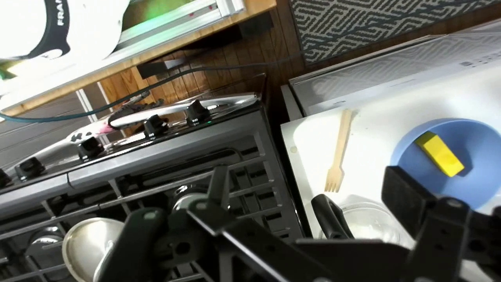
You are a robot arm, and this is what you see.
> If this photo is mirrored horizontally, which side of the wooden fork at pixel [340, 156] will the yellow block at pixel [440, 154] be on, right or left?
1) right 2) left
2
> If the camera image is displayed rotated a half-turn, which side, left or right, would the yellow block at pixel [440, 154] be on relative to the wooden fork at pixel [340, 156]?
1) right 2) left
2
